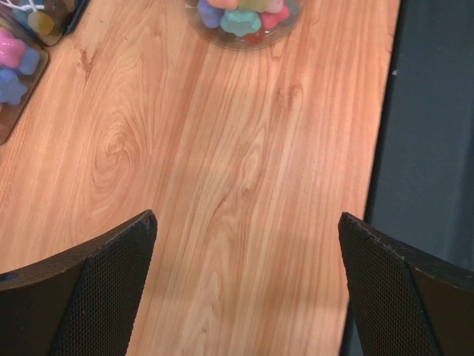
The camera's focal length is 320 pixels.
- What about the jar seen at (x=242, y=23), within 2 in of the jaw tips? Return JSON.
- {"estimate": false}
